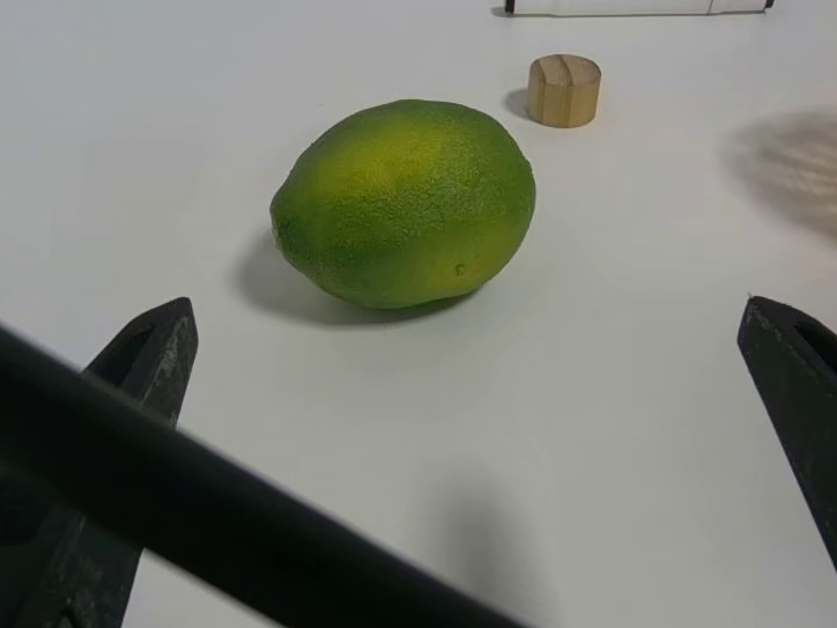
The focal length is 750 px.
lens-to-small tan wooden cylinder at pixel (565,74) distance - 33 cm
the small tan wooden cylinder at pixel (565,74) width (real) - 3 cm
